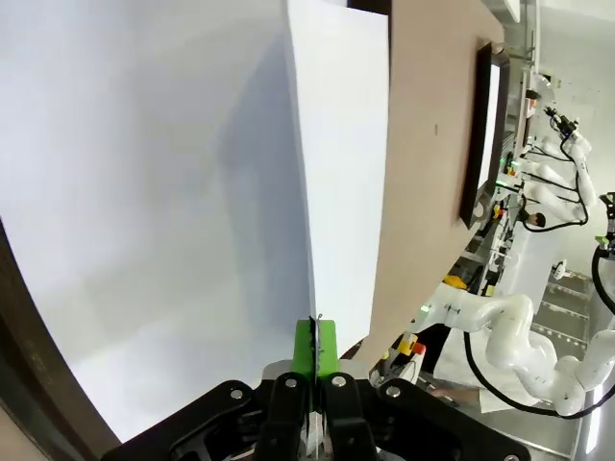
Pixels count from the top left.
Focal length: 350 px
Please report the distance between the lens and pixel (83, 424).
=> around 14.1 cm
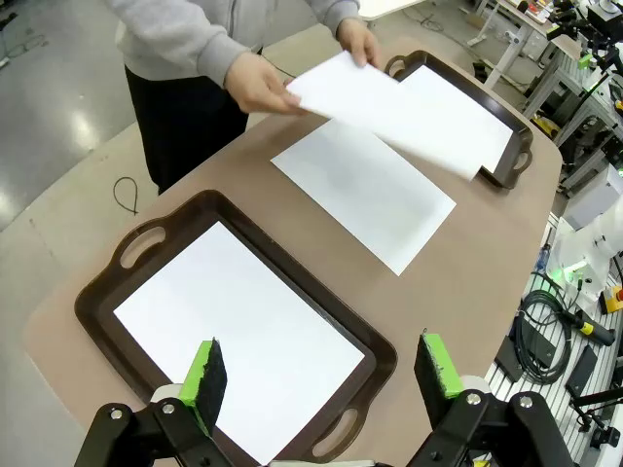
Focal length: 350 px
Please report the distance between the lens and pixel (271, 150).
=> around 61.6 cm
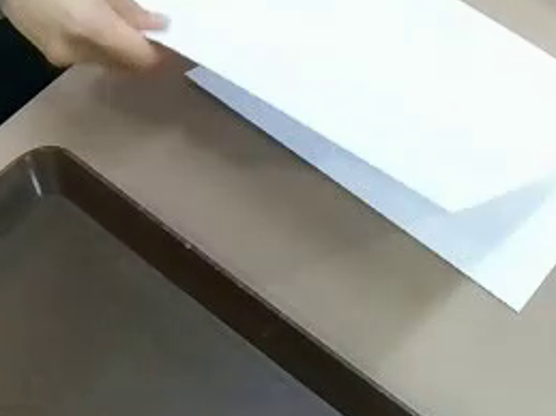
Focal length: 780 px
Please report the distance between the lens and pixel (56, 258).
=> around 48.7 cm
